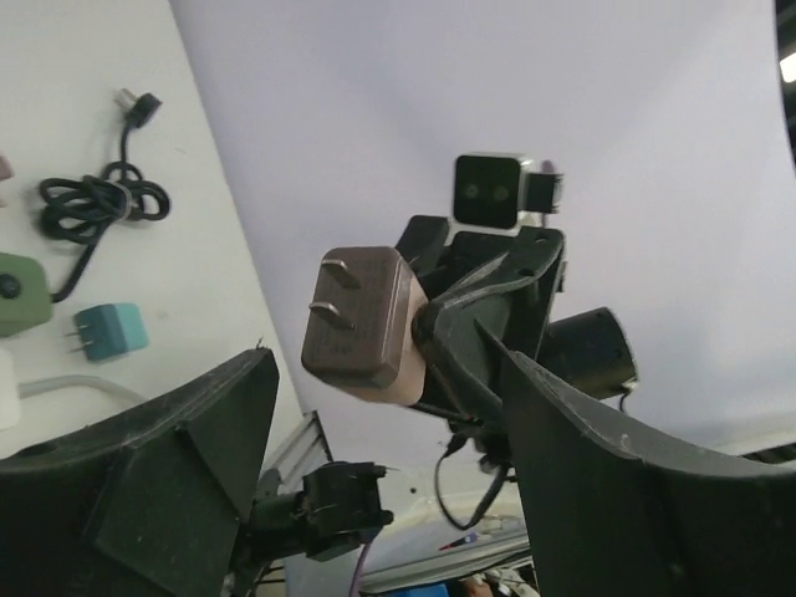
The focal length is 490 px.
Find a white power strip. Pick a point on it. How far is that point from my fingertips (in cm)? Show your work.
Where the fingertips would meet: at (388, 356), depth ≈ 15.0 cm
White power strip: at (9, 391), depth ≈ 27.3 cm
Forward = object depth - fingertip depth = 27.3 - 15.0 = 12.3 cm
Right of the fingertips ≈ -21.9 cm
Down from the fingertips ≈ 3.4 cm
Total distance = sqrt(forward^2 + right^2 + down^2) = sqrt(12.3^2 + (-21.9)^2 + 3.4^2) = 25.3 cm
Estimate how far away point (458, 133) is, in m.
0.761
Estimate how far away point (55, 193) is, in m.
0.381
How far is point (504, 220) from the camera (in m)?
0.277
